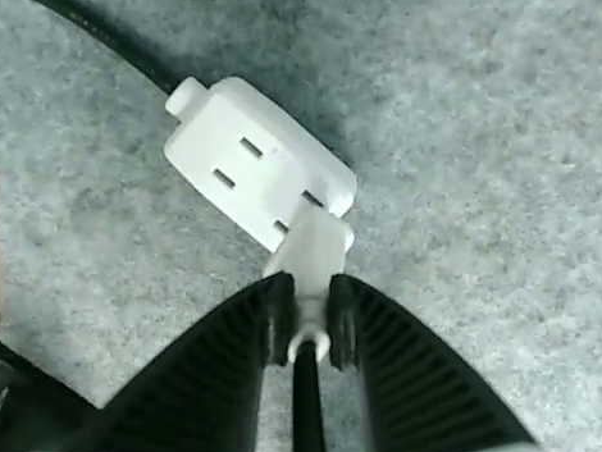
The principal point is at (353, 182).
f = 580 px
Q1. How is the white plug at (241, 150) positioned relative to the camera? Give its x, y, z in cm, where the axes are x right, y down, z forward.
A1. (-3.0, -0.9, 15.4)

